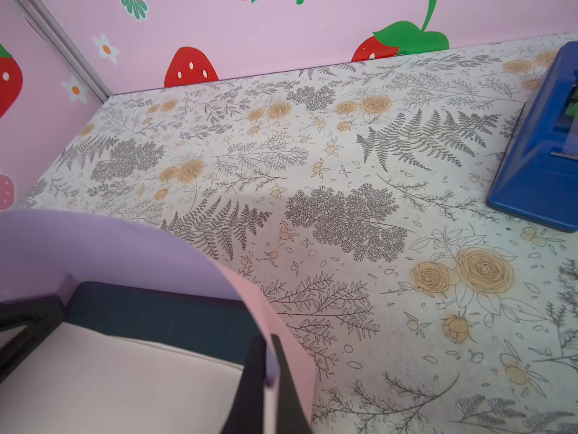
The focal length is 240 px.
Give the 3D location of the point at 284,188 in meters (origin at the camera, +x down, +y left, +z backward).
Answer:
(-0.034, 0.008, -0.314)

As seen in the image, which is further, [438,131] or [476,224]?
[438,131]

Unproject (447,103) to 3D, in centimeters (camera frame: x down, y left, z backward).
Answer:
(-13.8, -20.3, -33.3)

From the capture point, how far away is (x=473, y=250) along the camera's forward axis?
234 mm

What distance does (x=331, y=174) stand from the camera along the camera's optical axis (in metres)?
0.310

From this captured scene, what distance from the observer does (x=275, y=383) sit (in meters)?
0.070

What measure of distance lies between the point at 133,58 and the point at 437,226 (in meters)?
0.685

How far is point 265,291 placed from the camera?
249 mm

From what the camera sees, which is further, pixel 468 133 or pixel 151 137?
pixel 151 137

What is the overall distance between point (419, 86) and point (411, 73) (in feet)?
0.119

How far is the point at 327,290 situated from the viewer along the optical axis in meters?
0.238

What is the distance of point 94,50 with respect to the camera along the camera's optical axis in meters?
0.533

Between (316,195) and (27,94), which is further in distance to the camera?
(27,94)

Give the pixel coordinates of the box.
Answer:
[165, 315]

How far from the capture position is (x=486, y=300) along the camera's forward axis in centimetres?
21.3

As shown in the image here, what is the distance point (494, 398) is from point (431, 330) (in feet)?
0.158

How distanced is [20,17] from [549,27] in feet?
3.112

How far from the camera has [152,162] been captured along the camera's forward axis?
15.80 inches
